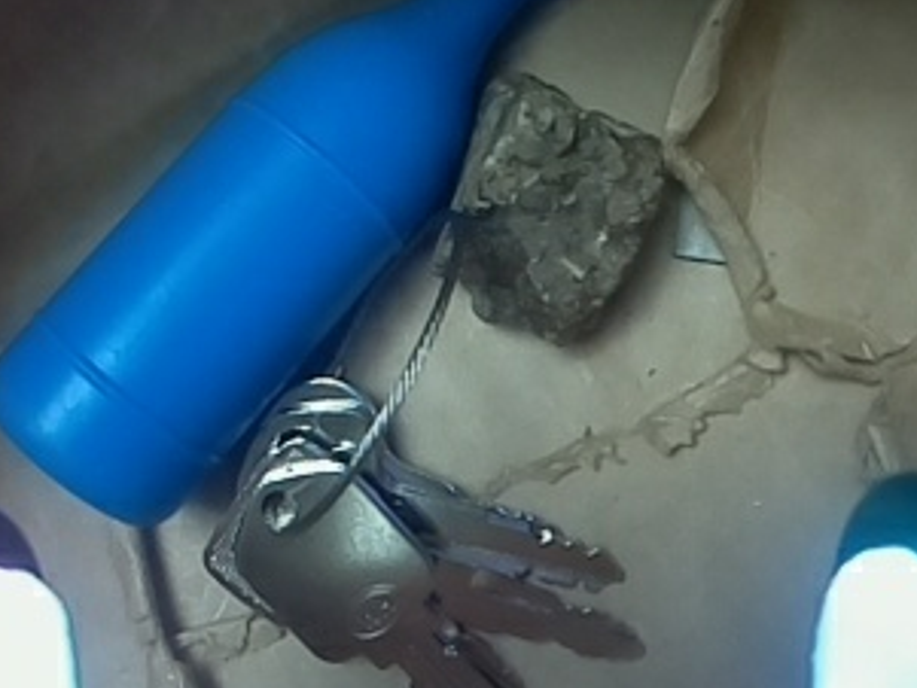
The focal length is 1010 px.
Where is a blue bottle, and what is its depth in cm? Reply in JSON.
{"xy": [236, 269], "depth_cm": 13.5}
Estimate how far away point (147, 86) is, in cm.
16.4
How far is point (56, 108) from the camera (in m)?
0.161
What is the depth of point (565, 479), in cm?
14.9
